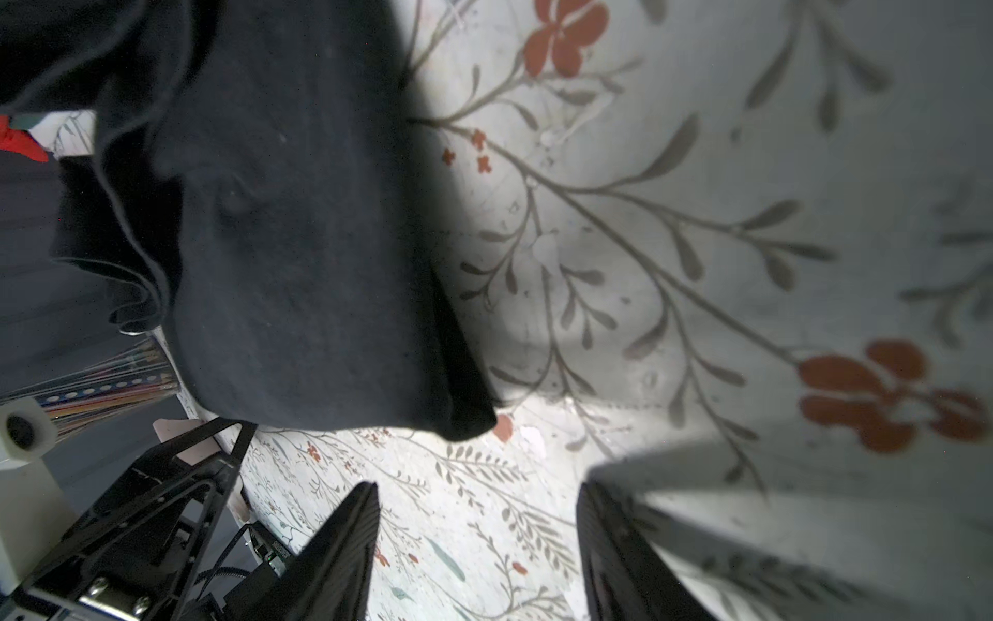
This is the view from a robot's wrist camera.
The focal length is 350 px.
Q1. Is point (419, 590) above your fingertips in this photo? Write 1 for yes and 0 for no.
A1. 0

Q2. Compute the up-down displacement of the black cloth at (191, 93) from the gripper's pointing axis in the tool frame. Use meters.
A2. Up: 0.093 m

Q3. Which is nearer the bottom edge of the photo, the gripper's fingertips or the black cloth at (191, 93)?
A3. The gripper's fingertips

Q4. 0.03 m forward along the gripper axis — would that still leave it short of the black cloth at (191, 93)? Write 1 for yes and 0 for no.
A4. 1

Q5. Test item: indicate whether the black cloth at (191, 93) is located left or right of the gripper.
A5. Left

